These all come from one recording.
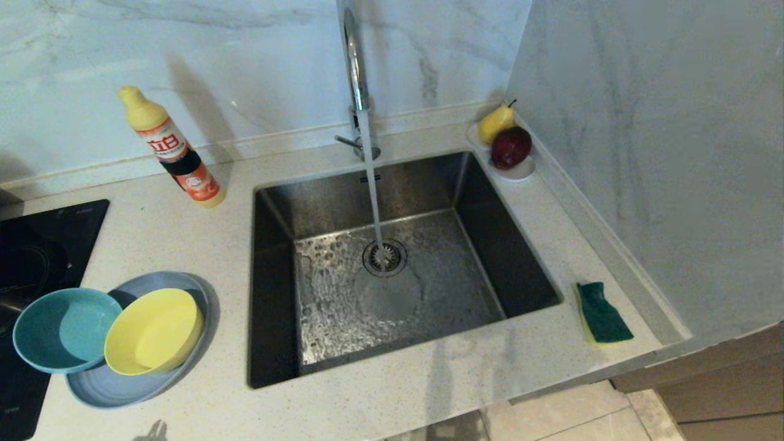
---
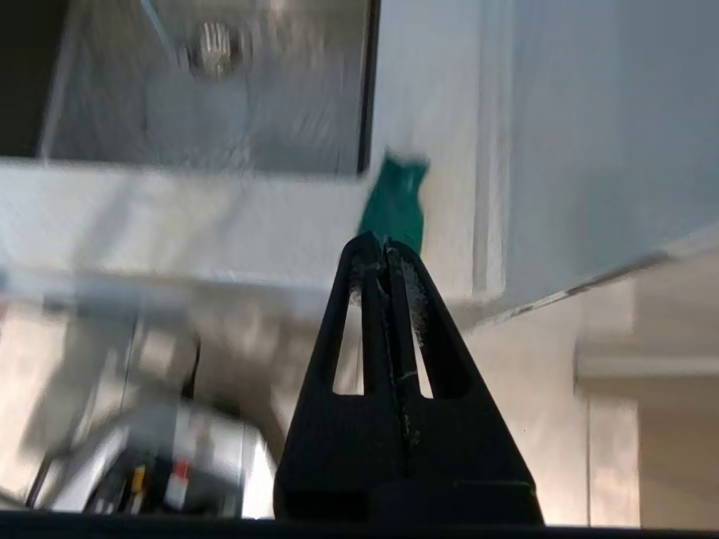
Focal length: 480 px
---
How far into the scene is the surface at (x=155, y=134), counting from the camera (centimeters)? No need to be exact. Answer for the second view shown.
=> 68 cm
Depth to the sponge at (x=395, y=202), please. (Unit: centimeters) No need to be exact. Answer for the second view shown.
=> 48 cm
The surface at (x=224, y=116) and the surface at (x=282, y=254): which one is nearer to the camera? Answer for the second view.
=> the surface at (x=282, y=254)
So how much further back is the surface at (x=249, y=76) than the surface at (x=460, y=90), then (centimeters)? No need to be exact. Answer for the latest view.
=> 17 cm
